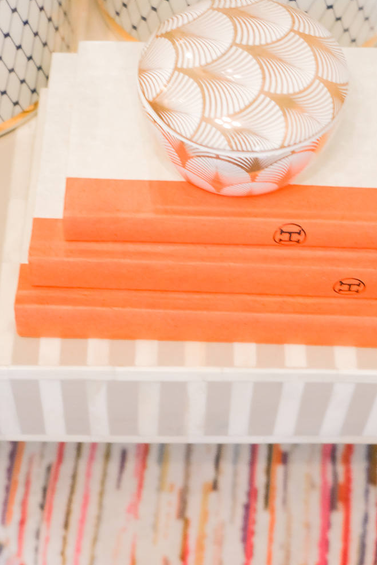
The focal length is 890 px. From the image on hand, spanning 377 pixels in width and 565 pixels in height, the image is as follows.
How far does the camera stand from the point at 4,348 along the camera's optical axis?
2.10 ft

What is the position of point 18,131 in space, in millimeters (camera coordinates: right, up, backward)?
(-141, 124, -750)

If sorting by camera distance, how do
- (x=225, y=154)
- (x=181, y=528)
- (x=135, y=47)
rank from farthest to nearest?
(x=181, y=528), (x=135, y=47), (x=225, y=154)

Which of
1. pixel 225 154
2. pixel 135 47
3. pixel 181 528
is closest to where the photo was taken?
pixel 225 154

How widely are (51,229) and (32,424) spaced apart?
6.3 inches

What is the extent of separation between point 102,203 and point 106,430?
0.19 metres

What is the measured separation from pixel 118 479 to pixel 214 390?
318 millimetres

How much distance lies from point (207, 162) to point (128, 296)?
11cm

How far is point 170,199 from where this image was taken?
0.62 meters

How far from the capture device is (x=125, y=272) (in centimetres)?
63

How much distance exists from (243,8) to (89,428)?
33 cm

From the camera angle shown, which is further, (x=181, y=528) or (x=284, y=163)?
(x=181, y=528)

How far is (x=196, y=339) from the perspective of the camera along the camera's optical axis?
0.65 meters

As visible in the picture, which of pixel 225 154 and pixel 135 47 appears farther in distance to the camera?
pixel 135 47

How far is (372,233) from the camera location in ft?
2.03

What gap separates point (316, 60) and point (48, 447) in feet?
1.68

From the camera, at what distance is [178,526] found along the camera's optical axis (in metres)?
0.89

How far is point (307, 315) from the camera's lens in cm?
64

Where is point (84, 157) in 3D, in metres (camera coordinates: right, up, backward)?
(-0.07, 0.09, -0.64)

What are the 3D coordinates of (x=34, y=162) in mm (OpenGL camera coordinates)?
(-121, 93, -708)

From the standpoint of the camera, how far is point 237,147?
0.58m

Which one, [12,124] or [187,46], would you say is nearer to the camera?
[187,46]

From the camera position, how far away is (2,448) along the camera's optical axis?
0.94 metres
